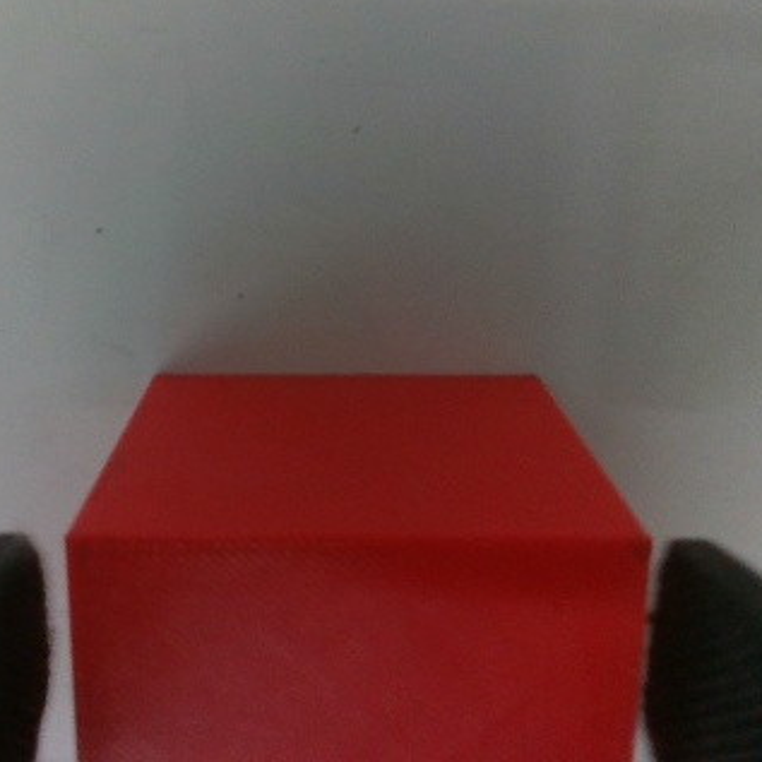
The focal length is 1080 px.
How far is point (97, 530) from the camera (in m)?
0.094
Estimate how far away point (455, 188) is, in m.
0.133
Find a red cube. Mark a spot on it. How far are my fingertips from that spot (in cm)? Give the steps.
Where the fingertips would meet: pixel (337, 628), depth ≈ 11.9 cm
Red cube: pixel (359, 544), depth ≈ 9.3 cm
Ahead = object depth - fingertip depth = 9.3 - 11.9 = -2.6 cm
Right of the fingertips ≈ 0.0 cm
Down from the fingertips ≈ -1.4 cm
Distance = √(ahead² + right² + down²) = √((-2.6)² + 0.0² + (-1.4)²) = 3.0 cm
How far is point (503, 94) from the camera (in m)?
0.131
